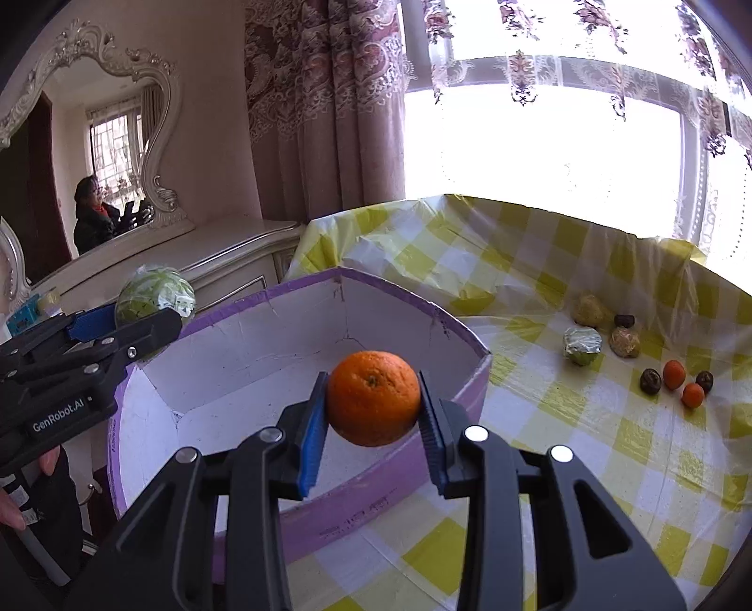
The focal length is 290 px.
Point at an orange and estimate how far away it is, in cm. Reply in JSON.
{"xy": [372, 389], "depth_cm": 9.7}
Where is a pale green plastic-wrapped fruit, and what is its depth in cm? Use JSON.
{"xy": [155, 287], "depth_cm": 12.9}
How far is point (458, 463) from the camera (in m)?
0.070
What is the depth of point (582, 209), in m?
0.422
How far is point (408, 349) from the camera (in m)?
0.330
